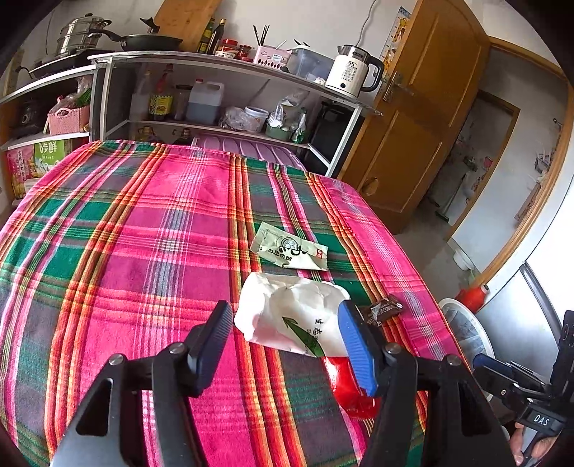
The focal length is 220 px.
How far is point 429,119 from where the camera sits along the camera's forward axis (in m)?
0.917

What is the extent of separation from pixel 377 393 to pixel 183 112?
117.6cm

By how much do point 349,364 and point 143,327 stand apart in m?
0.145

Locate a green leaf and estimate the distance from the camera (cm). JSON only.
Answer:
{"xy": [307, 339], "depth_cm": 13.7}

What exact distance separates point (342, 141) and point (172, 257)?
35.52 inches

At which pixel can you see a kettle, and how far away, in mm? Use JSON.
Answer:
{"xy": [353, 75], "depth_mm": 638}

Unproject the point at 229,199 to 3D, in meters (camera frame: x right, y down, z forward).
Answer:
(-0.068, -0.060, 0.270)

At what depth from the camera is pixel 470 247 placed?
5.934 ft

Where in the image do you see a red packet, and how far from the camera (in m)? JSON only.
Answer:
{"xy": [349, 380], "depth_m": 0.127}

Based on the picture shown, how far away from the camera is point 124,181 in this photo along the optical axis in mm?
224

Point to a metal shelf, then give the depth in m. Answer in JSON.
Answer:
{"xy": [231, 61], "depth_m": 0.517}

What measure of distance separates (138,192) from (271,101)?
1104 millimetres

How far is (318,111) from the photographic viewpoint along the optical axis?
3.656 ft

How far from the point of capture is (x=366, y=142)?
0.967 metres

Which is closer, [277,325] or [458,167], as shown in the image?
[277,325]

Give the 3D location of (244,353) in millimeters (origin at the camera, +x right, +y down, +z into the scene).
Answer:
(-27, 73, 138)

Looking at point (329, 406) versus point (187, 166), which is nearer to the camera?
point (329, 406)

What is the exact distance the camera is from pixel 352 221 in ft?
1.095

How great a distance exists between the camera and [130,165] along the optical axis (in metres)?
0.254

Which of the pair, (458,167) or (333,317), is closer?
(333,317)

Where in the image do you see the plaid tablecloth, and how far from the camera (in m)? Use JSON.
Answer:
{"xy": [125, 251], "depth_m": 0.160}

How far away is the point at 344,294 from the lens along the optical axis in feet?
0.568

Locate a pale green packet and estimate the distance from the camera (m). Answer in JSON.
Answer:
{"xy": [290, 247], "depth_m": 0.238}
